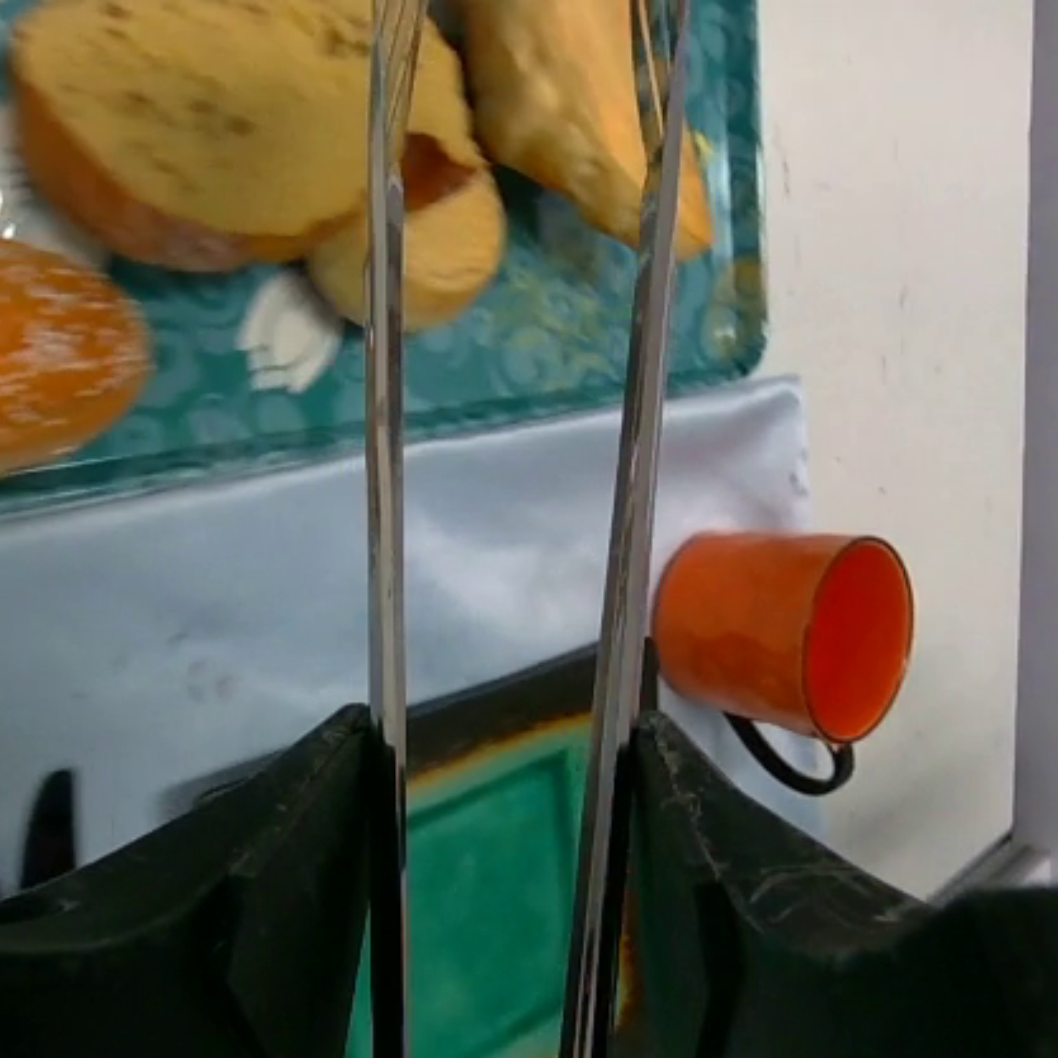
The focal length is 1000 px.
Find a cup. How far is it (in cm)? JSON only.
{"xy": [787, 633], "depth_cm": 40.2}
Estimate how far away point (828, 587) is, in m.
0.441
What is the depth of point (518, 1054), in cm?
42.4
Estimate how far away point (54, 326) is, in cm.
23.0
